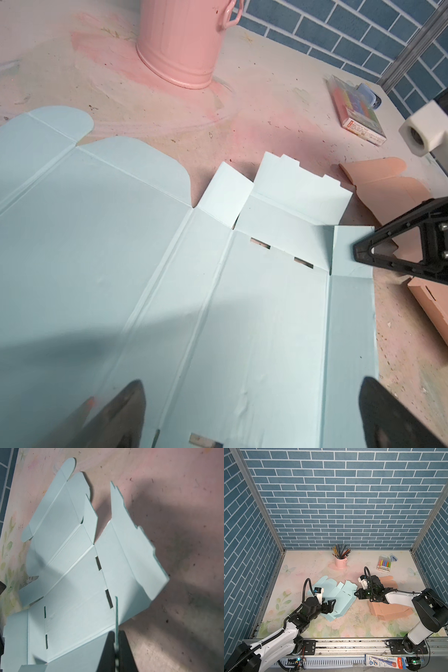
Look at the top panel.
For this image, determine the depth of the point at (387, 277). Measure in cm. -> ~28.4 centimetres.
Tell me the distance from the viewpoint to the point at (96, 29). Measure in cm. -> ~31.8 centimetres.
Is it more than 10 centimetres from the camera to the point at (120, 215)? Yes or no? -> Yes.
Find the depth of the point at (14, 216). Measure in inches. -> ~7.0 inches.
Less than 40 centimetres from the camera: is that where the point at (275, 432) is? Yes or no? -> Yes.
